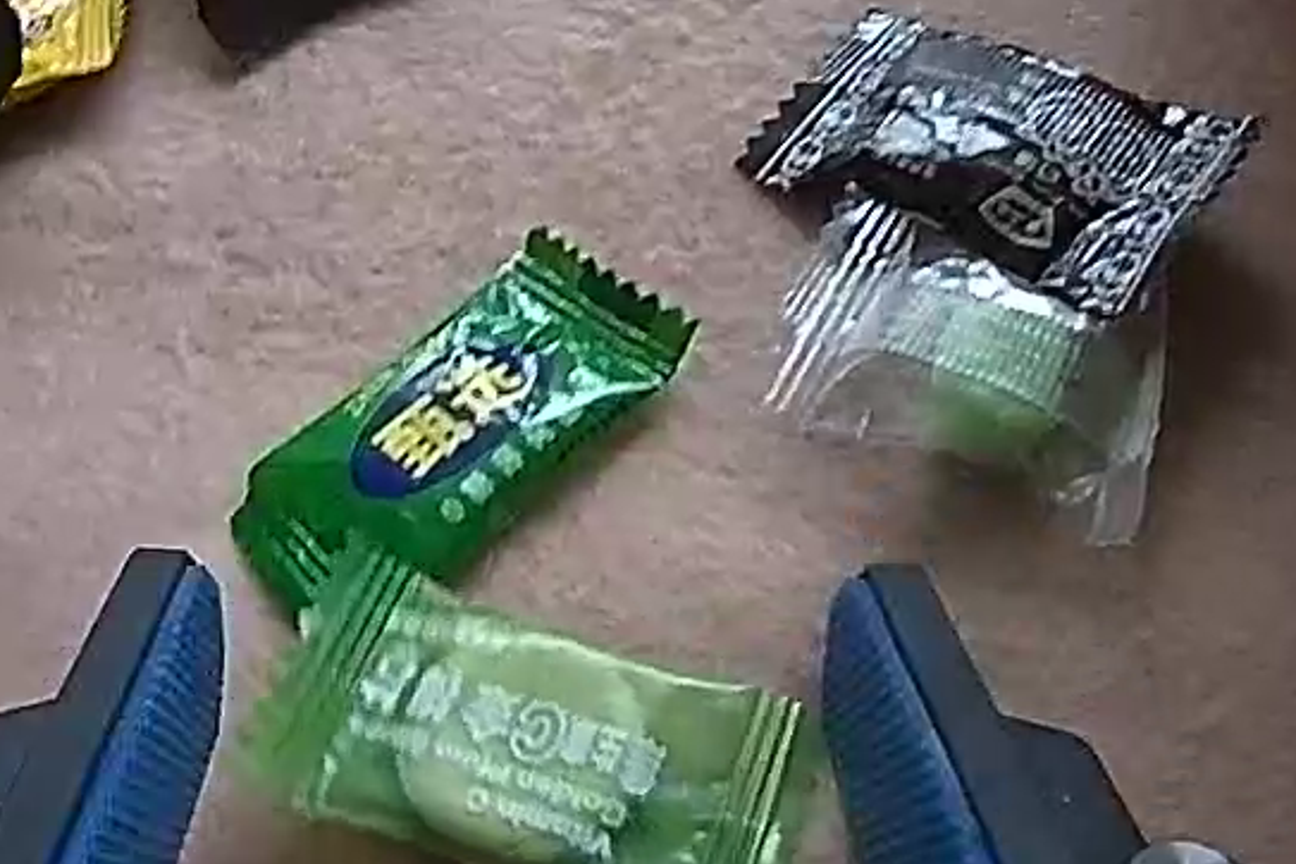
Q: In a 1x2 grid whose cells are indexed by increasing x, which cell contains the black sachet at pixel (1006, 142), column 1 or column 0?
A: column 1
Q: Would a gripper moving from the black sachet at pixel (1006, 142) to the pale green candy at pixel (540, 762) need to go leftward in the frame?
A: yes
